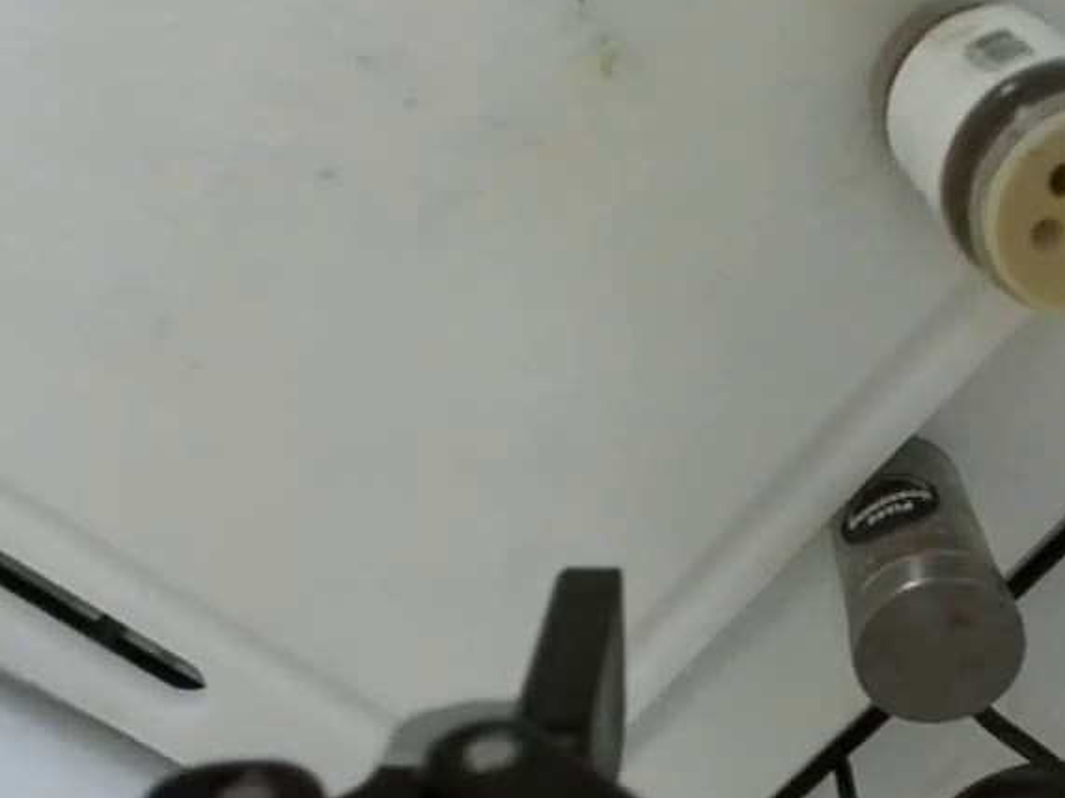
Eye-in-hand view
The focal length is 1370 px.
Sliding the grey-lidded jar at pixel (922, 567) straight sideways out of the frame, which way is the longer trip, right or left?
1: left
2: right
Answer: 1
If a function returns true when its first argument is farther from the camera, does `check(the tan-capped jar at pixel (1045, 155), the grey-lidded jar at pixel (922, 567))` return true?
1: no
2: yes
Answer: 1
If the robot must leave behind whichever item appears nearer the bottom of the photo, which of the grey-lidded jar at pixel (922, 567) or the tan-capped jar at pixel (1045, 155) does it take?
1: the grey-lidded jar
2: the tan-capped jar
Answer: 2
